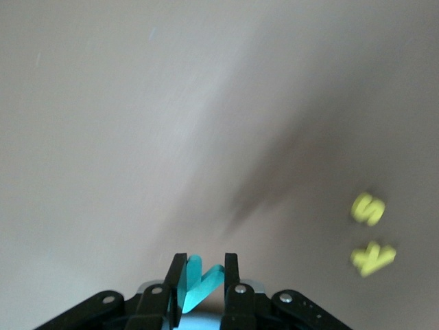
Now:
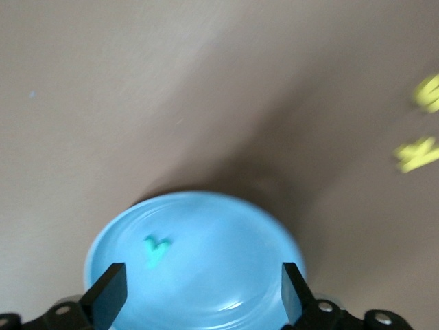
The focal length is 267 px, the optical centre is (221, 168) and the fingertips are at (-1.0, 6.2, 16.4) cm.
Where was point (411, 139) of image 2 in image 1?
[360, 246]
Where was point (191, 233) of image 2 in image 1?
out of view
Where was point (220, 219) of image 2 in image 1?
out of view
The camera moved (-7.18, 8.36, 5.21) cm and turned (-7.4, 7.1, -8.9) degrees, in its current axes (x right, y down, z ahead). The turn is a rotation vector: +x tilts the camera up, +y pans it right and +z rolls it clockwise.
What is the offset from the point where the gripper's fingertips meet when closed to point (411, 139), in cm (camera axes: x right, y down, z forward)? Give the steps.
In image 1: (360, 246)
Lens distortion: small
Corrected for the turn = (360, 246) rotated by (7.4, -7.1, 8.9) degrees = (307, 223)
Parallax in x = 307 - 411 = -104 px
Pixels from centre = 307 - 221 = 86 px
Depth = (focal length * move right - pixels from centre * move ahead) / parallax = (267 * (-7.18) - 86 * 5.21) / (-104) = (-1917.06 - 448.06) / (-104) = -2365.12 / (-104) = 22.7 cm
Right of the camera ≈ 16.3 cm
Down from the camera ≈ -2.5 cm
Offset = (right, down, depth) - fingertips = (16.3, -2.5, 22.7) - (-1.0, 6.2, 16.4) = (17.3, -8.7, 6.3) cm
Between the fingers? no
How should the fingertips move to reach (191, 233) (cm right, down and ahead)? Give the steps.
In image 1: out of view, so can't triangulate
Depth ≈ 24.5 cm
Right of the camera = (x - centre x) * depth / focal length = (191 - 221) * 24.5 / 267 = -2.8 cm
Down from the camera = (y - centre y) * depth / focal length = (233 - 168) * 24.5 / 267 = 6.0 cm
Offset = (right, down, depth) - fingertips = (-2.8, 6.0, 24.5) - (-1.0, 6.2, 16.4) = (-1.8, -0.2, 8.1) cm
Between the fingers? no
